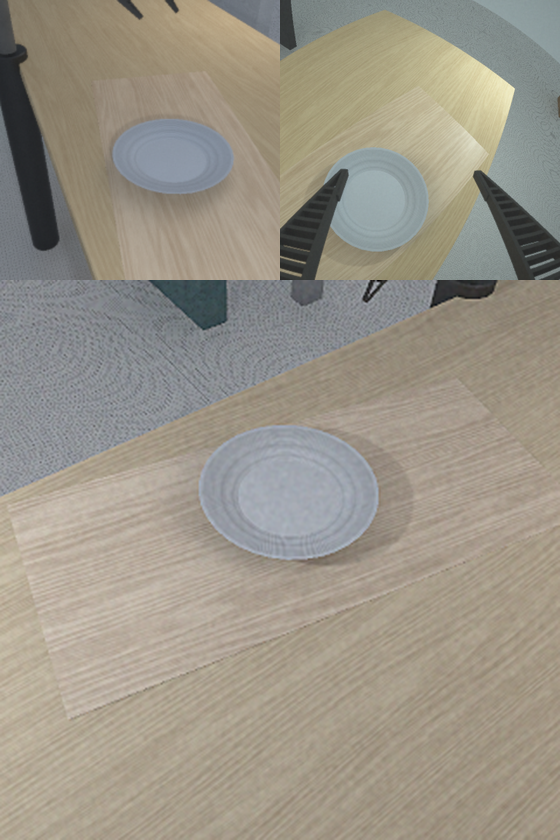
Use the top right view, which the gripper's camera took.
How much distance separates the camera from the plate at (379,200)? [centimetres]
It's about 34.0 cm away.
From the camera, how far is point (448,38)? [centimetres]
It's roughly 202.3 cm from the lens.
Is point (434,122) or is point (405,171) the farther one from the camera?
It would be point (434,122).
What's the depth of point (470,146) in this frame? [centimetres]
I'd estimate 47.1 cm.
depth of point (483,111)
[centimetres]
I'd say 55.1 cm.
